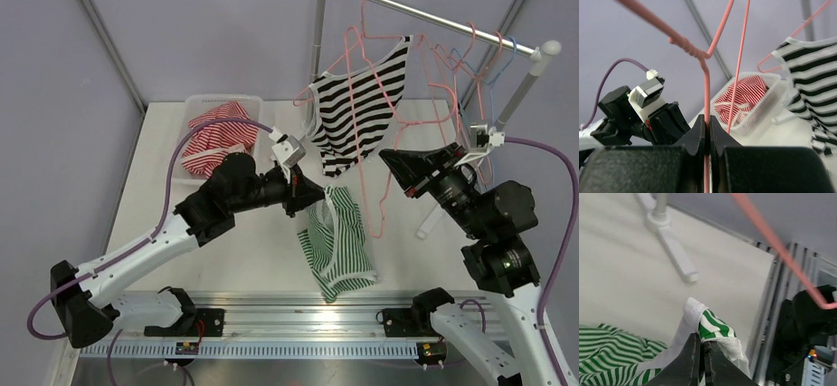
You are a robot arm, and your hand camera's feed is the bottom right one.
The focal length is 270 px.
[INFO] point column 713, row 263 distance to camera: 62.9 centimeters.
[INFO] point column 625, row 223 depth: 62.4 centimeters.
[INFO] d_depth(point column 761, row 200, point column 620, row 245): 11.1 centimeters.
